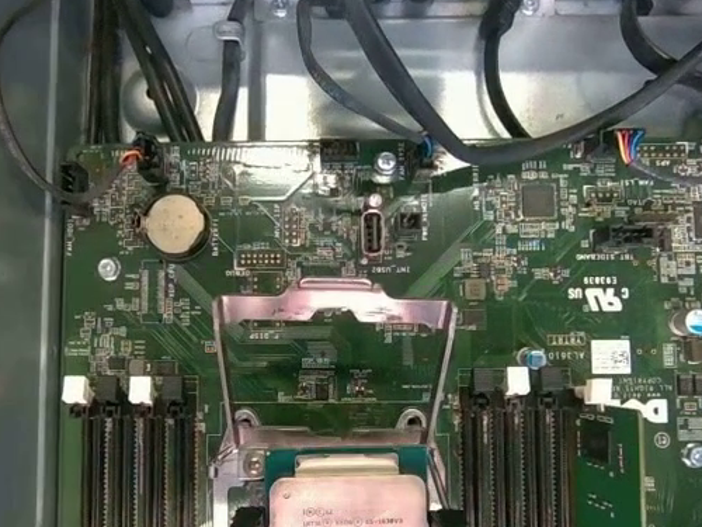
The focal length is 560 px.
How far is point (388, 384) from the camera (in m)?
0.18
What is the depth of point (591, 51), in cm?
20.6
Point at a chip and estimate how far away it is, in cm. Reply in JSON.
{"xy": [538, 196], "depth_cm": 18.9}
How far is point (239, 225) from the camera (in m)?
0.19
